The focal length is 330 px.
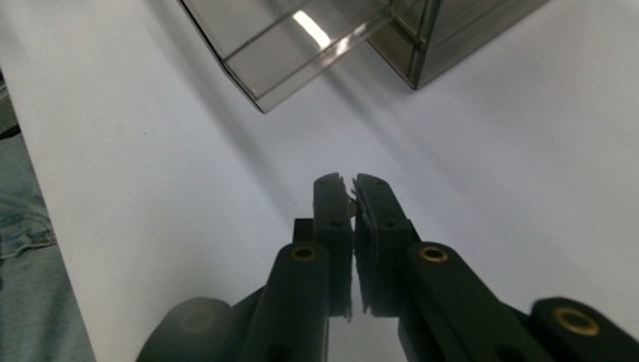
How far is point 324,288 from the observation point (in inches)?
2.40

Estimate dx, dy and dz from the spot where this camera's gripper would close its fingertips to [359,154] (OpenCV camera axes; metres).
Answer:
(0.014, -0.021, 0.071)

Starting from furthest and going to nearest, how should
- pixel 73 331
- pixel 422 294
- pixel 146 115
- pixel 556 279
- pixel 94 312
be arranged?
pixel 73 331 → pixel 146 115 → pixel 94 312 → pixel 556 279 → pixel 422 294

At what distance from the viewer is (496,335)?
0.049 meters

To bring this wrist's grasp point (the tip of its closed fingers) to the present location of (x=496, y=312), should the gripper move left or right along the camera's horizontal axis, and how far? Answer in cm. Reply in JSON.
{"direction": "right", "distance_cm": 2.1}

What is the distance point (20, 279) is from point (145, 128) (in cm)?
18.7

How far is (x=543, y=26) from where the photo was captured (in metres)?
0.184

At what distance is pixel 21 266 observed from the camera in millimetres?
275

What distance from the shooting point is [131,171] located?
0.205 m

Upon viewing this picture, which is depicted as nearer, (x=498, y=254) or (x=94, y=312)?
(x=498, y=254)

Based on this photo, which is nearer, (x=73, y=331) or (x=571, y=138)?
(x=571, y=138)

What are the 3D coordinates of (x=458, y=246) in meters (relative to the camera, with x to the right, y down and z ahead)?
(0.070, 0.033, 0.163)

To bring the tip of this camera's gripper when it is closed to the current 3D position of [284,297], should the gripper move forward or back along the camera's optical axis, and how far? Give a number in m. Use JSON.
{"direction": "back", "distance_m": 0.054}

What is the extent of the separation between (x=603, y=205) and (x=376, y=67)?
0.136 meters

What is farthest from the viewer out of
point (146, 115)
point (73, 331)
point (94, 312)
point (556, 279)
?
point (73, 331)

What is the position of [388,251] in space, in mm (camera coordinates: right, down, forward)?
(16, 16, 77)

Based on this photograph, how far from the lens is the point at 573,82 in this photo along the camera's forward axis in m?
0.174

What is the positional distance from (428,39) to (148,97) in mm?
178

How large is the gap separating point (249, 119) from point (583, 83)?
18.6 centimetres

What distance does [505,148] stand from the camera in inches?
6.74

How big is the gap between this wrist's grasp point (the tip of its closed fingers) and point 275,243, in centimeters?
7.9

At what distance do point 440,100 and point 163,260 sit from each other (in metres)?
0.181

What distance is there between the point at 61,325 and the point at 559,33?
0.401 m

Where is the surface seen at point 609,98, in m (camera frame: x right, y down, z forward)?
(0.151, -0.042, 0.168)

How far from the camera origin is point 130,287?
185mm

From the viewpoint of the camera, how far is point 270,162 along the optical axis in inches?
7.52

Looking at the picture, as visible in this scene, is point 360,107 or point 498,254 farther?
point 360,107
